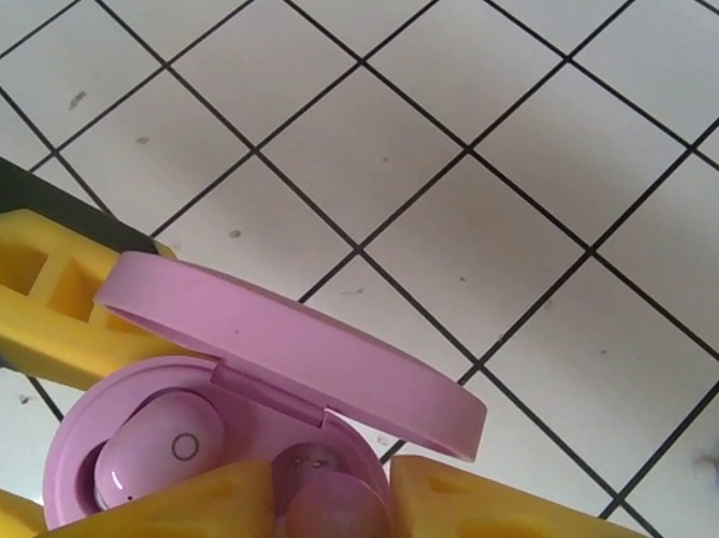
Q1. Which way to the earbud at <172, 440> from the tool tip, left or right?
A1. Left.

